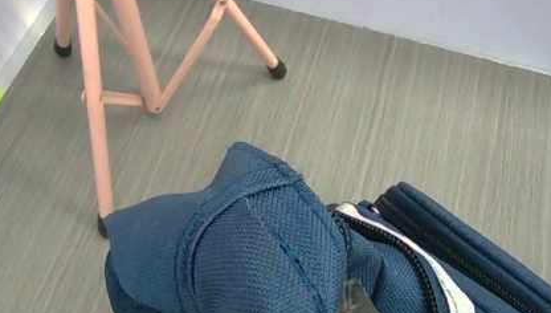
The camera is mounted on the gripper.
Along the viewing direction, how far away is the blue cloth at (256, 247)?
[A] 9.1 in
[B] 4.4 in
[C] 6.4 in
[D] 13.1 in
[B] 4.4 in

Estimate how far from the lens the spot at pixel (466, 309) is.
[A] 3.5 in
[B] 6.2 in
[B] 6.2 in

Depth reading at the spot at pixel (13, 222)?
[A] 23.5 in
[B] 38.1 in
[A] 23.5 in

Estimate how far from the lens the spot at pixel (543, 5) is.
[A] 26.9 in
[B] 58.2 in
[A] 26.9 in

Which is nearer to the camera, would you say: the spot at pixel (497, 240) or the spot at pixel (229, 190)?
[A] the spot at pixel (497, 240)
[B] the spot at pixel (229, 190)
[B] the spot at pixel (229, 190)

